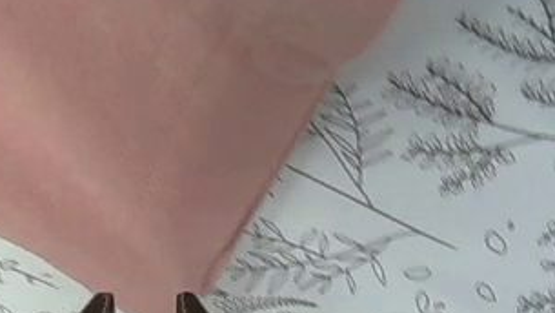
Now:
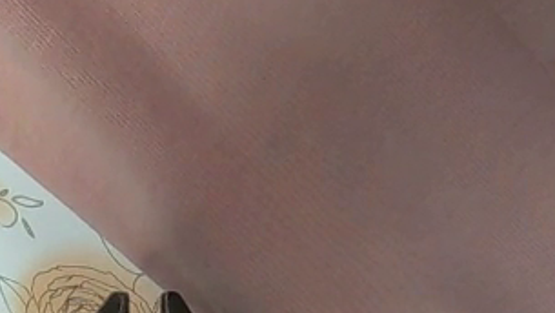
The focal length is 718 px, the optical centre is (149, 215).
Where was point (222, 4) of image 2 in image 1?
out of view
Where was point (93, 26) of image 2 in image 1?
out of view
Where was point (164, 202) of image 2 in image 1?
out of view
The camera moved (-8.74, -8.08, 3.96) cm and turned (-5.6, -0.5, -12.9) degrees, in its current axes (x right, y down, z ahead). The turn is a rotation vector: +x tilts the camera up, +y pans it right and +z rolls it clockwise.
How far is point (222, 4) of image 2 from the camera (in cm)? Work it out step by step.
In image 1: out of view, so can't triangulate
Depth by eye: about 12.7 cm
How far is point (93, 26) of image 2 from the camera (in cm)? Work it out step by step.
In image 1: out of view, so can't triangulate
Depth by eye: about 13.9 cm
